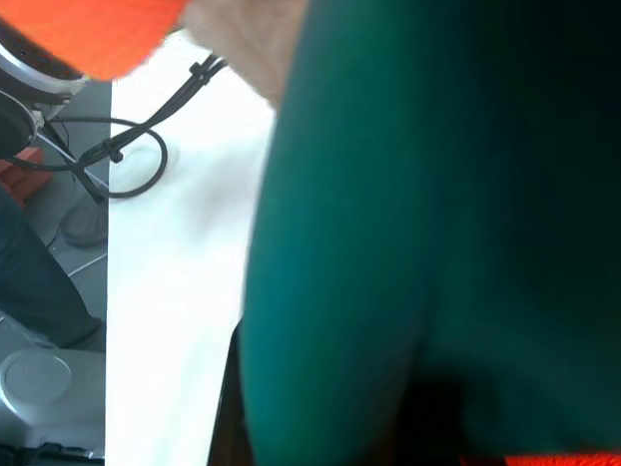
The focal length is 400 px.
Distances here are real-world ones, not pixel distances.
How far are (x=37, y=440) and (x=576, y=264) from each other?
0.42m

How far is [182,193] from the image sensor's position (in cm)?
33.6

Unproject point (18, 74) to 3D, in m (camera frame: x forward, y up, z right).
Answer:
(0.212, 0.088, -0.163)

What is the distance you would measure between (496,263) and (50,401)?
0.40 m

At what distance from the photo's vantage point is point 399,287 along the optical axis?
5.6 cm

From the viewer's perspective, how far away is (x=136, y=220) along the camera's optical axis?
324 millimetres

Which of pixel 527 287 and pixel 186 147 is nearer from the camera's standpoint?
pixel 527 287

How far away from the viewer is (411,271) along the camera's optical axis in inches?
2.22

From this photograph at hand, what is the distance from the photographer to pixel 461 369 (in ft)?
0.21

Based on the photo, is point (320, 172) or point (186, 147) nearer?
point (320, 172)

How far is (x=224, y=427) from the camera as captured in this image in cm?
6.0

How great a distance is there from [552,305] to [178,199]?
1.025 ft

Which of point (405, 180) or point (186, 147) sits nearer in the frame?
point (405, 180)

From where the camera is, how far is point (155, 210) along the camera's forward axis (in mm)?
329

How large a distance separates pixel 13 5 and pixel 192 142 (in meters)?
0.32

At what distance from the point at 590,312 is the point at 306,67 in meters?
0.06

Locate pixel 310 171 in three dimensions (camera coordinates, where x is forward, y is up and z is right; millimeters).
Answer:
(50, 8, 0)

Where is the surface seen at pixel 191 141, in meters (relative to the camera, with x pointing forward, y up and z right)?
(0.384, 0.091, -0.118)

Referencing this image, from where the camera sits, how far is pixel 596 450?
0.07 meters

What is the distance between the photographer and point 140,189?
13.83 inches

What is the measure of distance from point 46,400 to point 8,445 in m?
0.04
